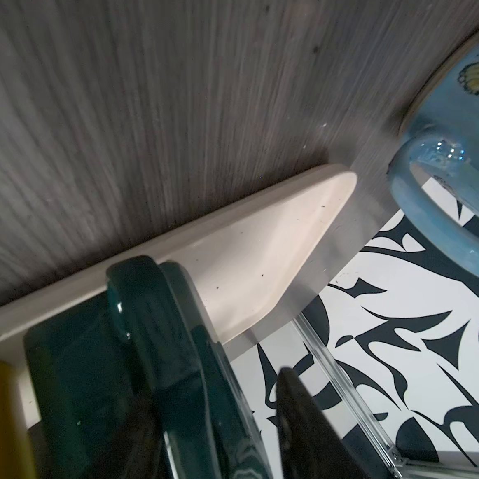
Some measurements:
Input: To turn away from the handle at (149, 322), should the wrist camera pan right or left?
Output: Right
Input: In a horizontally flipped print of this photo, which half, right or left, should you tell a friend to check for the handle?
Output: Right
